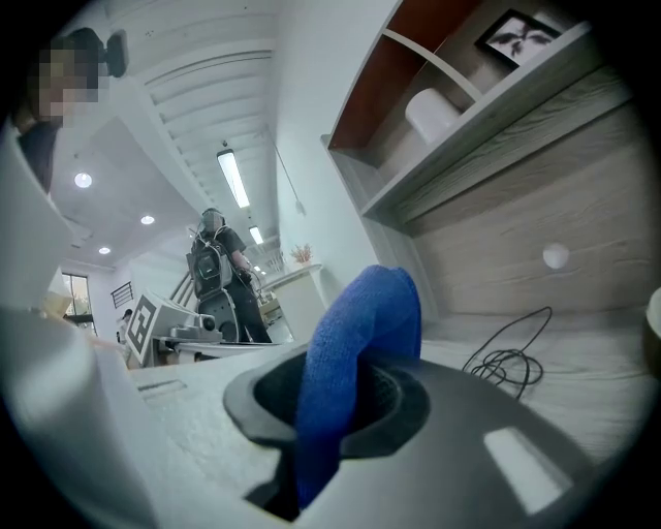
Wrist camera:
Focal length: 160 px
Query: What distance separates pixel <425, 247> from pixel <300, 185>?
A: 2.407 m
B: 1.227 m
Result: B
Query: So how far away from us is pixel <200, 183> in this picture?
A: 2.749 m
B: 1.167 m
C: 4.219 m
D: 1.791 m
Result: D
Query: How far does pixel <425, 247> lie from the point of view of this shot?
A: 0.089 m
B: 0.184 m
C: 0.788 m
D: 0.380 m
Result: D
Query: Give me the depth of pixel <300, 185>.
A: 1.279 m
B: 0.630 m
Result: A
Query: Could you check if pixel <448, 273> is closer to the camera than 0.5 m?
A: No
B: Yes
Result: B
